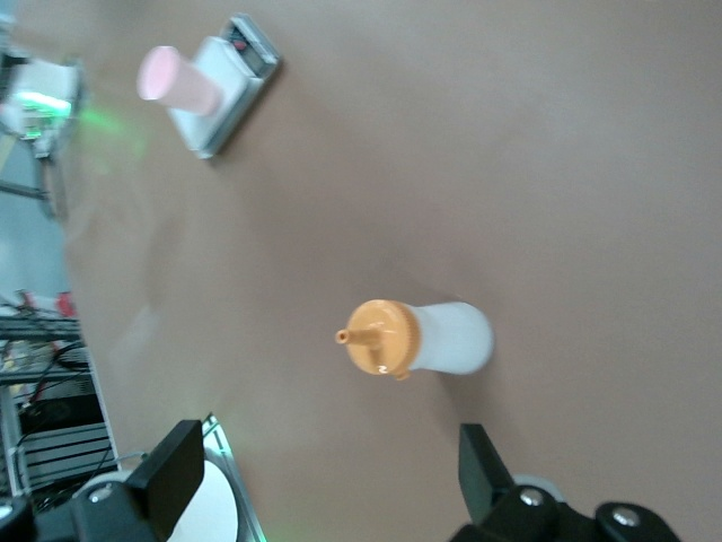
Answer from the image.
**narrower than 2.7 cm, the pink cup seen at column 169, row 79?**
No.

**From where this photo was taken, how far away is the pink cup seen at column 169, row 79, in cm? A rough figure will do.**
About 58 cm.

